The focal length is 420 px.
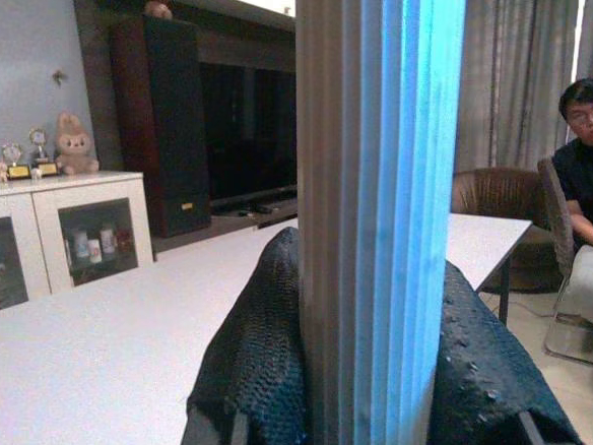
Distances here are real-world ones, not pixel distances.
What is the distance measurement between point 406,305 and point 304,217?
0.019 metres

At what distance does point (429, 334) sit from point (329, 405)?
18 mm

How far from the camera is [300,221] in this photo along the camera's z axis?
0.062 m

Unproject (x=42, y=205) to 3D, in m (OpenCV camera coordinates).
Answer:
(-0.710, -0.047, 1.153)

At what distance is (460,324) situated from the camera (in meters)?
0.064

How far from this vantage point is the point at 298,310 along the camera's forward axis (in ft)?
0.218

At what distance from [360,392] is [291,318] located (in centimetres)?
1.5

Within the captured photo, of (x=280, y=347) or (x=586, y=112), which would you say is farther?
(x=586, y=112)

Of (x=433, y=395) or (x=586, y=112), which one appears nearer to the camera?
(x=433, y=395)

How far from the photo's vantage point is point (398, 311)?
57 mm

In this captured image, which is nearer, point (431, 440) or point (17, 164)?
point (431, 440)

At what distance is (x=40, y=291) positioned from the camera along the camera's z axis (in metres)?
1.156

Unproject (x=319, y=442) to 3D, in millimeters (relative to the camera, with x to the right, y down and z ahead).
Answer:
(4, 34, 63)

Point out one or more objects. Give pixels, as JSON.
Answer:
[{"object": "glass-fronted cabinet", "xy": [61, 241]}]

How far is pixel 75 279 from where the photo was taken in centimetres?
129.5

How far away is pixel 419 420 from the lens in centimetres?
6.1

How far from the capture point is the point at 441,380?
6.0 cm

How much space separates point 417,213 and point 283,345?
0.028 m
